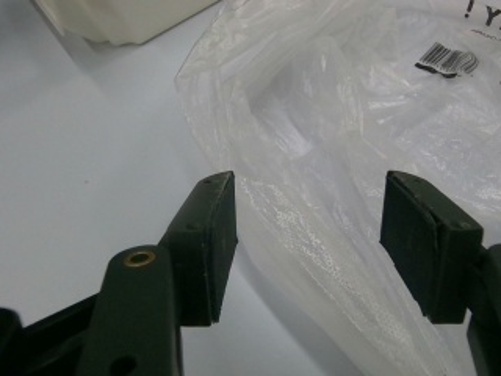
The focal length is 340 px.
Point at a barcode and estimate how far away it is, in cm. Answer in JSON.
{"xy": [446, 61], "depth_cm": 22.4}
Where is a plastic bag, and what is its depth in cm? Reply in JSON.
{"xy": [340, 90], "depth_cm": 22.1}
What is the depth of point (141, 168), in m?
0.220
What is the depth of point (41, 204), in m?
0.216
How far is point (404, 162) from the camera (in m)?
0.188
